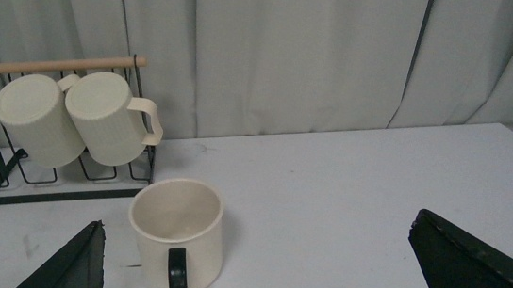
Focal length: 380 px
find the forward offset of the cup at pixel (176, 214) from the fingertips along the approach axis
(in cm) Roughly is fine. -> 26
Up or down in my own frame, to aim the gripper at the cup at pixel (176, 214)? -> down
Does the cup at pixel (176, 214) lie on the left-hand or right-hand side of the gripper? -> left
